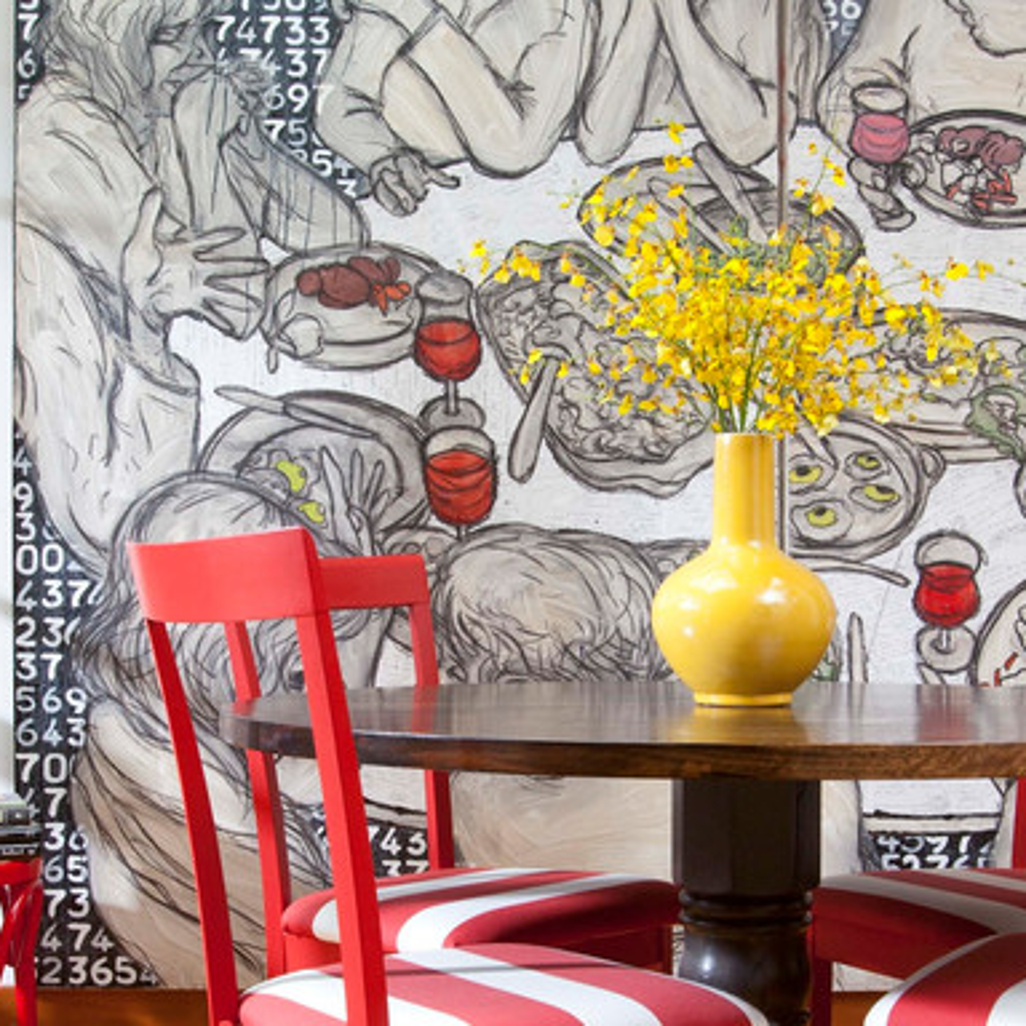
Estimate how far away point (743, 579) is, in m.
2.502
